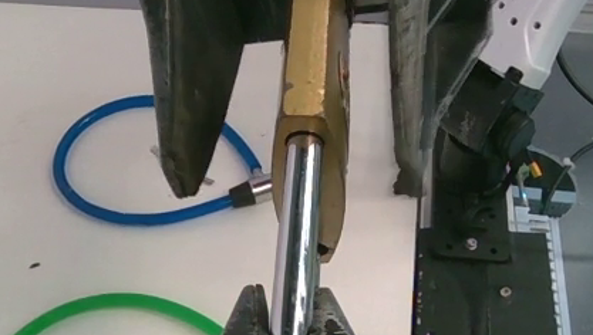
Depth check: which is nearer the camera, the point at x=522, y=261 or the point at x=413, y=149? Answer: point at x=413, y=149
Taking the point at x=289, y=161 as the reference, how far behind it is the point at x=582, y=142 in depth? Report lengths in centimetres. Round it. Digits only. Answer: 52
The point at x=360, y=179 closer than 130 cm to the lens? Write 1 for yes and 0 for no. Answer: 1
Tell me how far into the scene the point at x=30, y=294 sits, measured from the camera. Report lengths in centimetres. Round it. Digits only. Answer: 55
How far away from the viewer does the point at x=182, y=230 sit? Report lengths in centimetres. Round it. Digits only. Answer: 59
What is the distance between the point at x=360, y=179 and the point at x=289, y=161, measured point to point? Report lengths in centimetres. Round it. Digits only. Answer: 51
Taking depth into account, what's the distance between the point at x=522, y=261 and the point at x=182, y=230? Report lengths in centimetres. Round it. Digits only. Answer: 32
